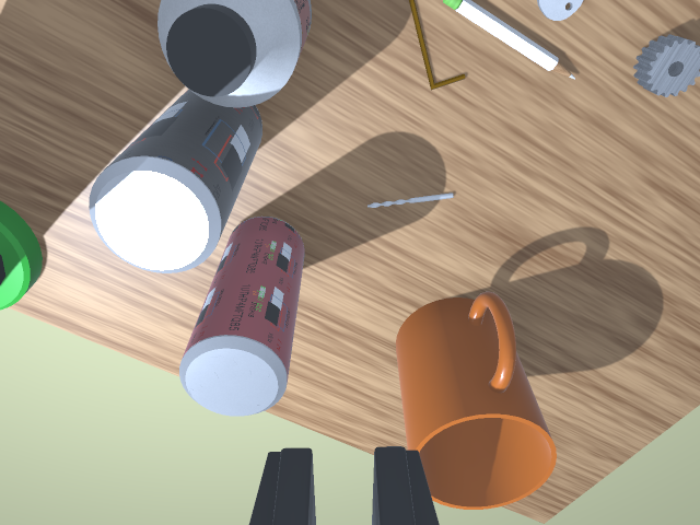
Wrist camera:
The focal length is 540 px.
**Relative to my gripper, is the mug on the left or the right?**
right

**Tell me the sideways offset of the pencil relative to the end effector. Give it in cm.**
right 9.4

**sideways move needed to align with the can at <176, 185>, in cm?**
left 6.4

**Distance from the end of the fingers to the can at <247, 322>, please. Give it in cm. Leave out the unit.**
16.2

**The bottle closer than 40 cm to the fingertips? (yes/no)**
Yes.

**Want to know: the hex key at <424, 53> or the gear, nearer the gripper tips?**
hex key

